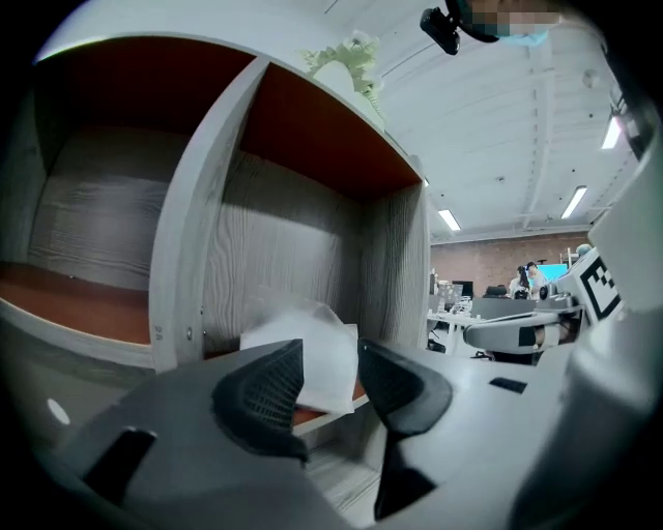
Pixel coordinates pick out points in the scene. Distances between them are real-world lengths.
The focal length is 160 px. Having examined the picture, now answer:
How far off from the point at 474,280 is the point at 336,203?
4.871 m

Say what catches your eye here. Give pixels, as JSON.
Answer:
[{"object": "pack", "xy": [321, 356]}]

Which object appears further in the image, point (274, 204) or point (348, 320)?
point (348, 320)

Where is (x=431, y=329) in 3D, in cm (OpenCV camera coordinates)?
(156.5, 100.1, 211.0)

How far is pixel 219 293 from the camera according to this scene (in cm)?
15.1

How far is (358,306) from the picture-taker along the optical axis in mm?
280

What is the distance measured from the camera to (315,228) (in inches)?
9.20

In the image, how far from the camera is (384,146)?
0.499 feet

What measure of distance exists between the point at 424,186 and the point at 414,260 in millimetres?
115

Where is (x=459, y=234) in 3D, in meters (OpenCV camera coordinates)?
(3.540, -0.878, 3.582)

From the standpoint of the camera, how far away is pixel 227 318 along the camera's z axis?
0.155 metres

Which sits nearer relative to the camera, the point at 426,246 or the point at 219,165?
the point at 219,165

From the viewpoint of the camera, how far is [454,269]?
3.678 metres

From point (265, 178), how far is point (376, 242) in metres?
0.201

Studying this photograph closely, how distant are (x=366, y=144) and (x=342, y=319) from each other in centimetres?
25.9

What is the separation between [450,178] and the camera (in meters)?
1.963

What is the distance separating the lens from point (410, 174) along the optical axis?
192mm

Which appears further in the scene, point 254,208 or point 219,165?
point 254,208
